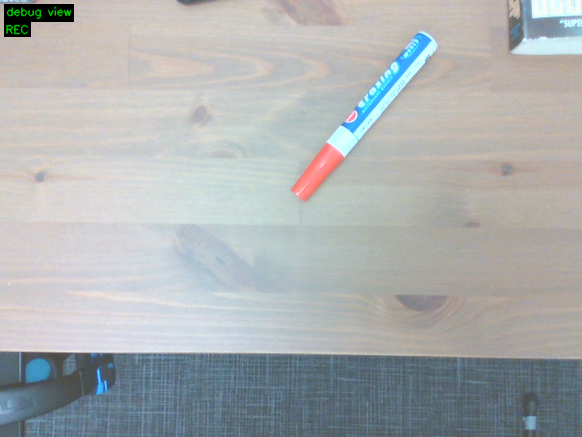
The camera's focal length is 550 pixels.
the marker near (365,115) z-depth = 35 cm.
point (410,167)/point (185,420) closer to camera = Point (410,167).
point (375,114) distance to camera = 36 cm.
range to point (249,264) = 37 cm.
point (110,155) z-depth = 37 cm.
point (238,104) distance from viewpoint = 37 cm.
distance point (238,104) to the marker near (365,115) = 9 cm.
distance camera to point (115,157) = 37 cm.
